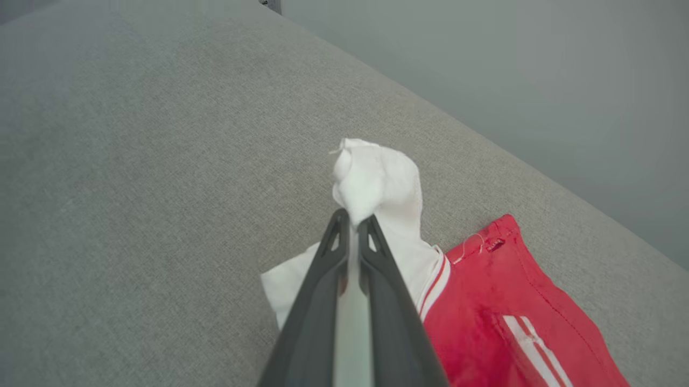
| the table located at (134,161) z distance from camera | 24 centimeters |
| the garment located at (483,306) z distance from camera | 19 centimeters |
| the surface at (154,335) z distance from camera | 18 centimeters |
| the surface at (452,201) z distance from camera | 24 centimeters |
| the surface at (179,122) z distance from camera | 26 centimeters |
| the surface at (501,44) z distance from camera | 39 centimeters |
